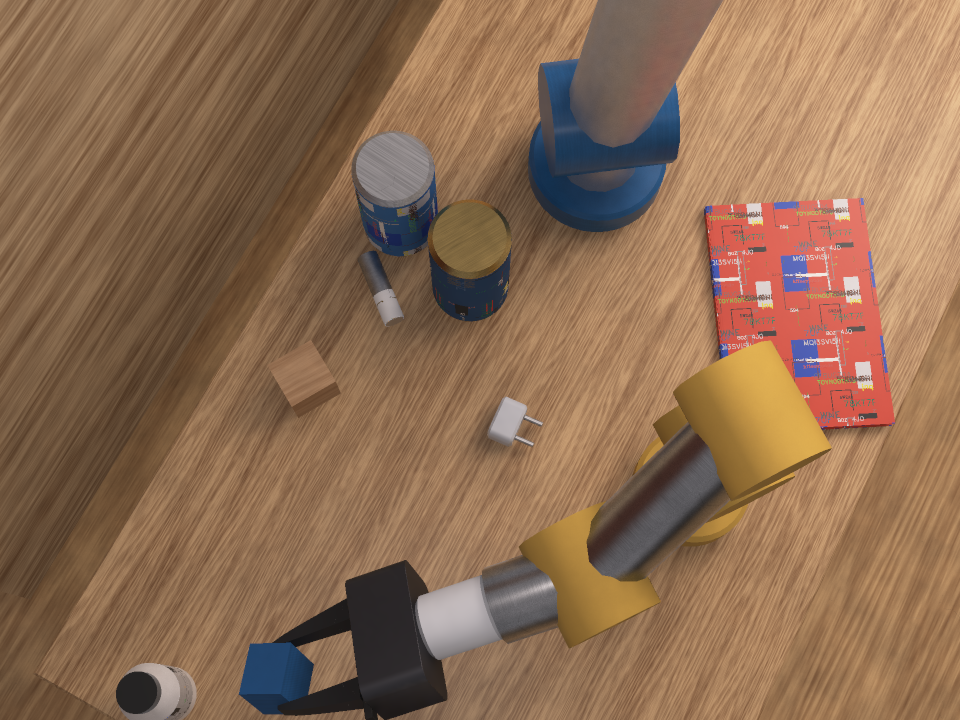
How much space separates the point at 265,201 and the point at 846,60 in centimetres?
95.2

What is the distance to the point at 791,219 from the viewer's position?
1.147 metres

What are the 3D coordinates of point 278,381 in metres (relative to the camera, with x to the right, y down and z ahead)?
(-0.165, 0.018, 1.075)

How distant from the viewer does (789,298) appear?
1128mm

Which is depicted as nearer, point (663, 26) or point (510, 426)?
point (663, 26)

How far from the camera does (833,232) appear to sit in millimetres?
1144

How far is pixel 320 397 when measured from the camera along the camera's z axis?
3.582 ft

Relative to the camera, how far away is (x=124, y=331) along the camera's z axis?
164.2 centimetres

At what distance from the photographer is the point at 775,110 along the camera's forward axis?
1.185m

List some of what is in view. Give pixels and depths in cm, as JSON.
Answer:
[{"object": "block", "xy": [275, 676], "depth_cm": 92.6}, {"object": "bottle", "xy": [156, 693], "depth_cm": 95.0}]

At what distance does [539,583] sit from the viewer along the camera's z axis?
89.5 cm

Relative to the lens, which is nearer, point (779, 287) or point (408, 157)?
point (408, 157)

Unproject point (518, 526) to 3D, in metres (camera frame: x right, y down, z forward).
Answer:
(0.032, 0.138, 1.085)

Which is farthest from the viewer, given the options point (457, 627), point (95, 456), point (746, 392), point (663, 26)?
point (95, 456)

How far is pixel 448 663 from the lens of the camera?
1056mm

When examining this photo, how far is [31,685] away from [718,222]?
1.153 metres

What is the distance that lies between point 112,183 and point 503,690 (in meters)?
0.717

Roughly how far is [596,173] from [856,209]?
9.52 inches
